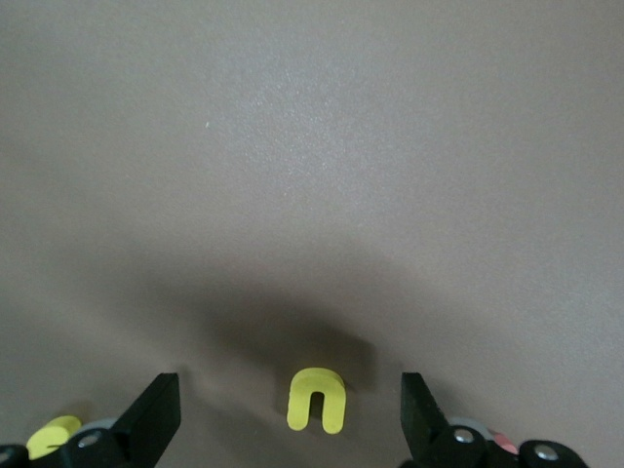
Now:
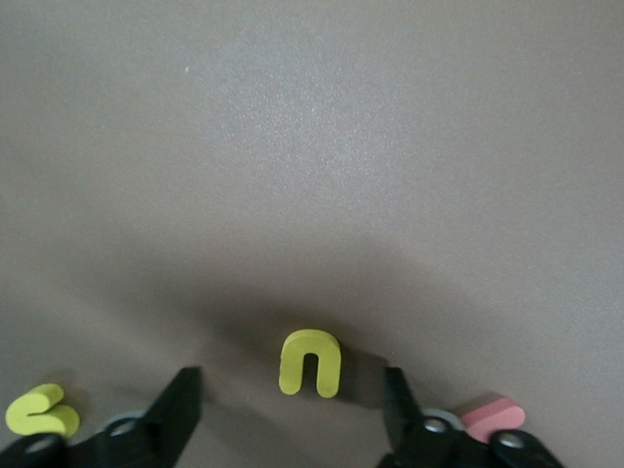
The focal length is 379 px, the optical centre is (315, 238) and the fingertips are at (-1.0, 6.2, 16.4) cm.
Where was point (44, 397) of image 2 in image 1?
[63, 429]
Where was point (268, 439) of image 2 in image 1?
out of view
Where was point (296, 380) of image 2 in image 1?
[303, 417]
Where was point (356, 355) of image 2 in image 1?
[359, 393]
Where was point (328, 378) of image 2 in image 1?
[333, 416]
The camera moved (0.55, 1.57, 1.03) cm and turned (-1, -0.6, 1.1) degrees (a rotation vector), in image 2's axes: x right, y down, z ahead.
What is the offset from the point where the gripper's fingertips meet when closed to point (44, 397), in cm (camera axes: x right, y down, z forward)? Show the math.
In image 1: (63, 429)
Lens distortion: small
Without the rotation = (63, 429) rotated by (1, 0.6, -1.1) degrees = (74, 424)
Shift in x = 74 - 44 = 30 px
Pixels from centre = 74 - 315 = -241 px
Depth = (focal length · move right - pixels from centre · move ahead) / shift = (379 · 0.55 - (-241) · 1.03) / 30 = (208.45 - (-248.23)) / 30 = 456.68 / 30 = 15.2 cm
Right of the camera ≈ -11.0 cm
Down from the camera ≈ 6.5 cm
Offset = (right, down, depth) - fingertips = (-11.0, 6.5, 15.2) - (-1.0, 6.2, 16.4) = (-10.0, 0.3, -1.2) cm
Would closing now pinch that exact spot? no
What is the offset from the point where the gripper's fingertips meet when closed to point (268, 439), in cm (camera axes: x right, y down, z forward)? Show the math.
In image 1: out of view, so can't triangulate
Depth by eye ≈ 15.3 cm
Right of the camera = (x - centre x) · depth / focal length = (268 - 315) · 15.3 / 379 = -1.9 cm
Down from the camera = (y - centre y) · depth / focal length = (439 - 238) · 15.3 / 379 = 8.1 cm
Offset = (right, down, depth) - fingertips = (-1.9, 8.1, 15.3) - (-1.0, 6.2, 16.4) = (-0.9, 1.9, -1.1) cm
Would closing now pinch that exact spot? no
